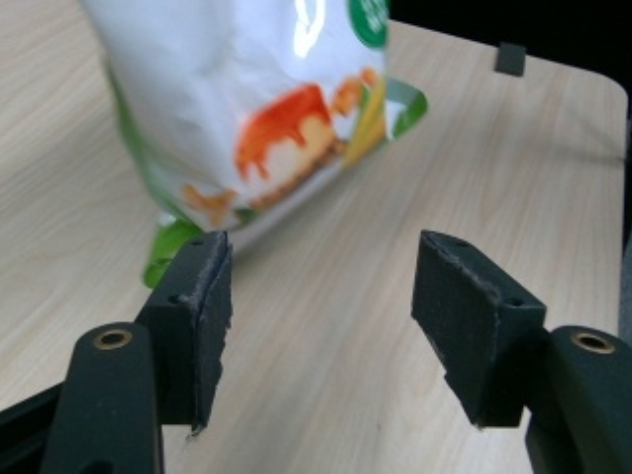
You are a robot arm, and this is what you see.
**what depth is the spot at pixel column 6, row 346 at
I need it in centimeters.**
Relative to the camera, the spot at pixel column 6, row 346 sits at a depth of 16.7 cm.

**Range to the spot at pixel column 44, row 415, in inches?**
The spot at pixel column 44, row 415 has a depth from the camera of 2.4 in.

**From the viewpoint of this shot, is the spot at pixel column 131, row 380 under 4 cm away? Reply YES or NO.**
NO

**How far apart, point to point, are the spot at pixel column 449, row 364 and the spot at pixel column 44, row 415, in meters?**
The 3D distance between the spot at pixel column 449, row 364 and the spot at pixel column 44, row 415 comes to 0.073 m.

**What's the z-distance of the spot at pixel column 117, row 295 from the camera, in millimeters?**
The spot at pixel column 117, row 295 sits 187 mm from the camera.

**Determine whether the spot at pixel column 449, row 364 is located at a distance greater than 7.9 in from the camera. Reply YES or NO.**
NO

